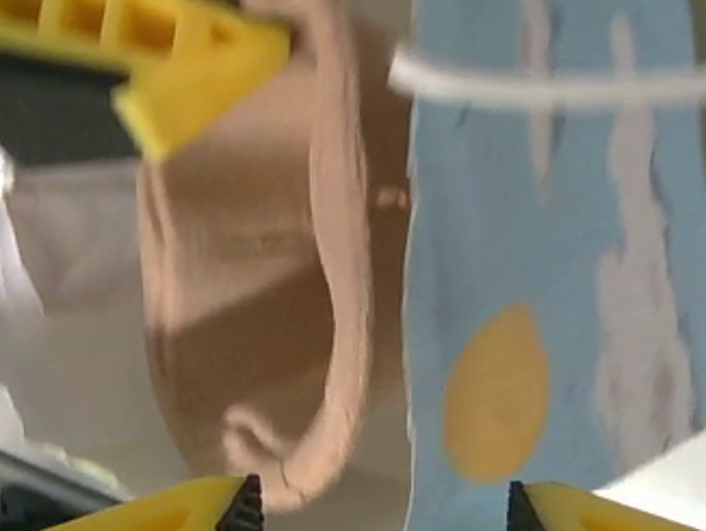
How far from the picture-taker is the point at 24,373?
0.224 metres

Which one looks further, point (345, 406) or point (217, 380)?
point (217, 380)

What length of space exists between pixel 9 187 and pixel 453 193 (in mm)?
137

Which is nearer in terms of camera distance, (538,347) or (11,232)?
(538,347)

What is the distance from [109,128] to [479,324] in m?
0.084

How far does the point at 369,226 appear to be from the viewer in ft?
0.418

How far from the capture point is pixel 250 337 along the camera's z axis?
0.208 m

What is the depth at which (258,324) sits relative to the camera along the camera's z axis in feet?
0.685

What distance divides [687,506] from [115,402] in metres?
0.252

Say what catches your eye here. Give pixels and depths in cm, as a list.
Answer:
- carrier [269,256]: 20.9 cm

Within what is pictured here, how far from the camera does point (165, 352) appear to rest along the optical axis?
209 mm

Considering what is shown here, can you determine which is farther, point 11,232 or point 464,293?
point 11,232

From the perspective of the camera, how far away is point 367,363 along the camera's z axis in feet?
0.450

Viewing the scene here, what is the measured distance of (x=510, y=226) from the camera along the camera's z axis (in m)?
0.135

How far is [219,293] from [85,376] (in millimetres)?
48

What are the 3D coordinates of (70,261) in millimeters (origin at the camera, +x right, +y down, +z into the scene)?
(-75, -1, 227)

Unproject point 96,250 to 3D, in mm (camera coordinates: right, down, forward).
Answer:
(-69, -4, 230)

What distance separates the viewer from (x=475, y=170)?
0.127 meters
